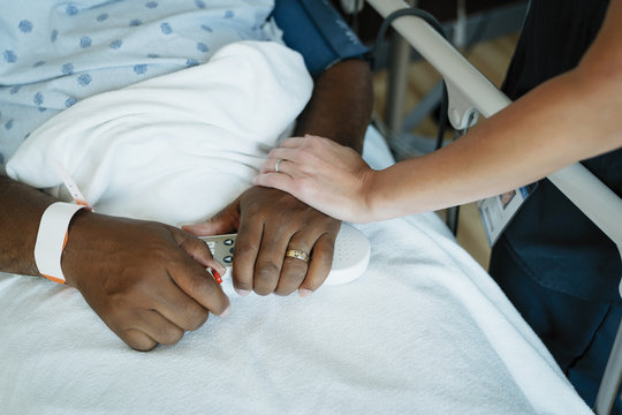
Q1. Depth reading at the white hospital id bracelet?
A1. 0.904 meters

